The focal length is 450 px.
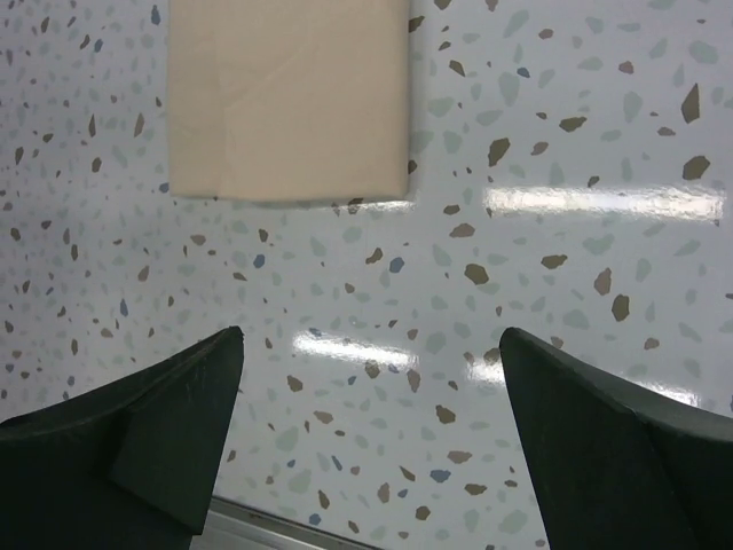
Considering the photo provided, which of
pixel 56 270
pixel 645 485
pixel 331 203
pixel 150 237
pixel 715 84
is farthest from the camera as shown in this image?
pixel 56 270

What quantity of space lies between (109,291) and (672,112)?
58.9 cm

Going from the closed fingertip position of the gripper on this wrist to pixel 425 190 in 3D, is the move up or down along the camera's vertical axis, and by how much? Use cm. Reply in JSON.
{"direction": "up", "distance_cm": 9.7}

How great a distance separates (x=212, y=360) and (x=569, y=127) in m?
0.329

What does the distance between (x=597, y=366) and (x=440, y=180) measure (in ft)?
0.644

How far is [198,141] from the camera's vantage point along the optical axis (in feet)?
1.437

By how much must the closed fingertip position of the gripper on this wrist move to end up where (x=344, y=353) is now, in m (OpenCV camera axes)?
(-0.028, 0.050, 0.278)

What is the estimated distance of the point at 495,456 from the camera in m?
0.384

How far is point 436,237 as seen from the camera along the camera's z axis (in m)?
0.390

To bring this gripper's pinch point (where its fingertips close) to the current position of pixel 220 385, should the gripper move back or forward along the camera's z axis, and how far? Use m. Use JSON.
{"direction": "back", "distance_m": 0.022}

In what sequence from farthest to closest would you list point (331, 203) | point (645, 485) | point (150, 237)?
point (150, 237), point (331, 203), point (645, 485)

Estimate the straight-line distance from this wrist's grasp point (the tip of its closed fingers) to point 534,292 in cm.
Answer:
25.1

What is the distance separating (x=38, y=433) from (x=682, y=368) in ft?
1.270

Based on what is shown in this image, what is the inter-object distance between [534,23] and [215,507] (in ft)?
1.851

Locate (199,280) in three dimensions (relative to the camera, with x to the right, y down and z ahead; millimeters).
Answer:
(-189, -2, 483)

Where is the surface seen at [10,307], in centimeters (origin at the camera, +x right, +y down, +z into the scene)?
(-49.3, 3.4, 60.1)

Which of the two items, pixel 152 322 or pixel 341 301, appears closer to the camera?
pixel 341 301

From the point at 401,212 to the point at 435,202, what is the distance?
3.2 cm

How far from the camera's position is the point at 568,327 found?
0.357 meters

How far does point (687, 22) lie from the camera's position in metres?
0.316

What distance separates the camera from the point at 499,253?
0.372 meters

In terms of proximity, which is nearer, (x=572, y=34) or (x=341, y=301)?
(x=572, y=34)

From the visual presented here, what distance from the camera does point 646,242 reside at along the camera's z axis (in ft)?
1.096

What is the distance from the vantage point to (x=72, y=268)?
553mm

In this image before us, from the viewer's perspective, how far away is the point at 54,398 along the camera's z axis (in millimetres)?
582

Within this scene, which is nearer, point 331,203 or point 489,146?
point 489,146

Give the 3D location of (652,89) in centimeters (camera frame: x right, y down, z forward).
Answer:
(20.2, -14.1, 32.6)
